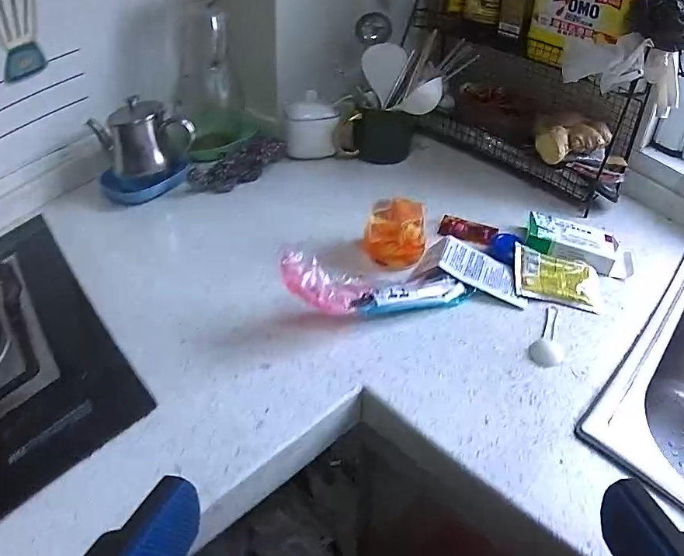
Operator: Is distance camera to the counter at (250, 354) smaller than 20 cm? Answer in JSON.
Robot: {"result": false}
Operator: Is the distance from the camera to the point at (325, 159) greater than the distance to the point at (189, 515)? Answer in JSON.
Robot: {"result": true}
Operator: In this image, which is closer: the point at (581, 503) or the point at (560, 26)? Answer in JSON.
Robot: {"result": "point at (581, 503)"}
